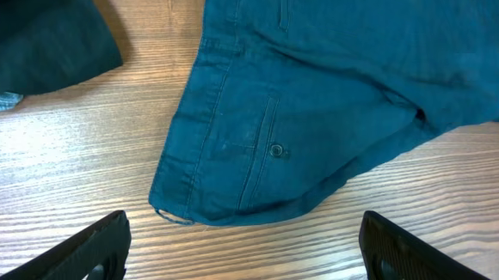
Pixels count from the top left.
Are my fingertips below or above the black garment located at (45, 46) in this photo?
Below.
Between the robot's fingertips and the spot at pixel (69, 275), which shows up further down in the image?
The spot at pixel (69, 275).
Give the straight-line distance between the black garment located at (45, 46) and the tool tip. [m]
0.24 m.
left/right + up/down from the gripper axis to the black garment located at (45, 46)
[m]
Left 0.17 m, then up 0.03 m.
